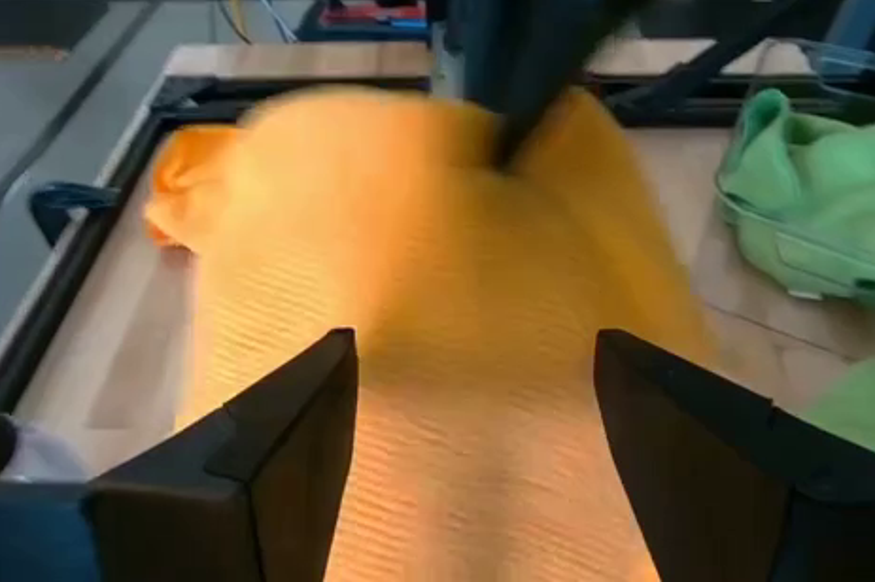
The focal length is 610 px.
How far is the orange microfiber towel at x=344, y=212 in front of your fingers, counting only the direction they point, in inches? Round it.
1 inch
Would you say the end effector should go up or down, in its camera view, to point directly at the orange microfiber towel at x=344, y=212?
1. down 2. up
2
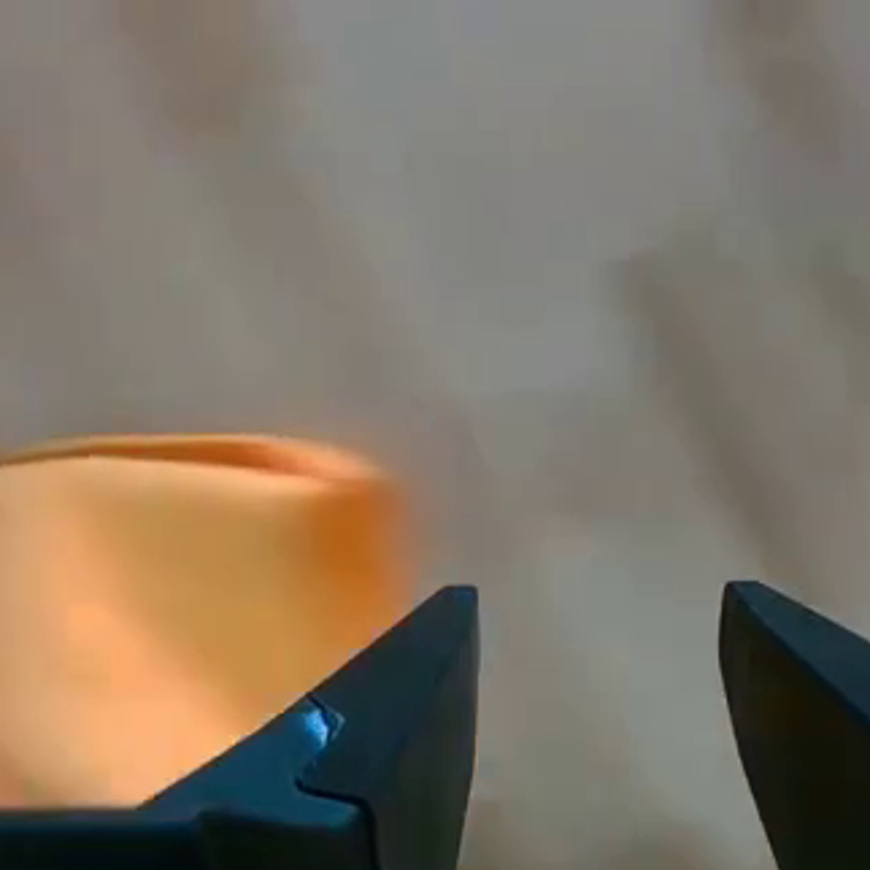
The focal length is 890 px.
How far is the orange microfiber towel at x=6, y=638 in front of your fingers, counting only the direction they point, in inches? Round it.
4 inches
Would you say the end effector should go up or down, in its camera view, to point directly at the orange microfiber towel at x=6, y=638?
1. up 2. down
2
